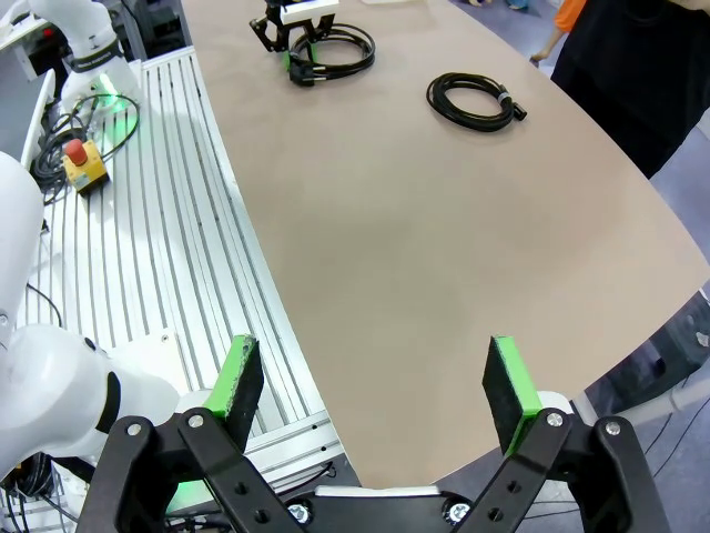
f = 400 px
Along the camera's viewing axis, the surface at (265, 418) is 0.483 m out.
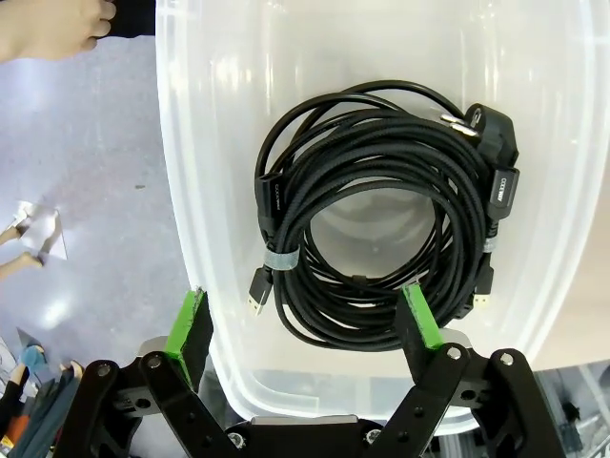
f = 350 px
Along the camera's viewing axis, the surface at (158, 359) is 0.099 m out.
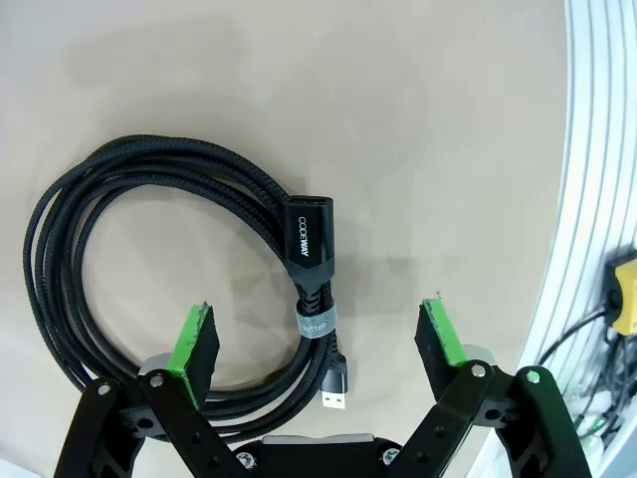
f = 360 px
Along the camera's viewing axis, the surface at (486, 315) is 0.172 m out.
